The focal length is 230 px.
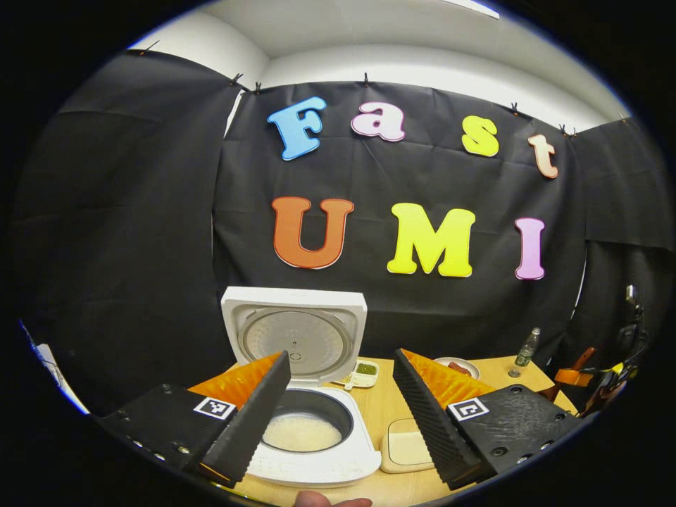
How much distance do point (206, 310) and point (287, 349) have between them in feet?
2.047

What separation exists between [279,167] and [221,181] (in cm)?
25.7

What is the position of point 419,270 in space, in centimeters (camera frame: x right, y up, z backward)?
(29.7, -6.9, -78.2)

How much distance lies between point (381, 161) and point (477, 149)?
417 mm

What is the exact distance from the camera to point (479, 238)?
0.732m

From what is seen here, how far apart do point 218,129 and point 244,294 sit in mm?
859

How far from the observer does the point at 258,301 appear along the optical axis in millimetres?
299

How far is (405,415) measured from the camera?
40.1 cm

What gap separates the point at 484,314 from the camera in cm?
71.7

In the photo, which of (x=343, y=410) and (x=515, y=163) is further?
(x=515, y=163)

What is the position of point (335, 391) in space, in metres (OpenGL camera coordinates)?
(-0.009, -0.313, -0.369)

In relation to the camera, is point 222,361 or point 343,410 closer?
point 343,410

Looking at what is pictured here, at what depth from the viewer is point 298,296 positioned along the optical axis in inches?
12.74

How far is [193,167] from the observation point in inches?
26.02

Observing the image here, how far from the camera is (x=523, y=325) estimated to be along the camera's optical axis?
643 millimetres

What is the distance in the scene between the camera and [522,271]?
0.668 meters

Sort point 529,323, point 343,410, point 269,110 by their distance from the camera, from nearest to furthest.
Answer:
point 343,410, point 529,323, point 269,110

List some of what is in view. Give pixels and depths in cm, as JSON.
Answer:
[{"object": "rice cooker", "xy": [310, 422], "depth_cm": 34.2}]
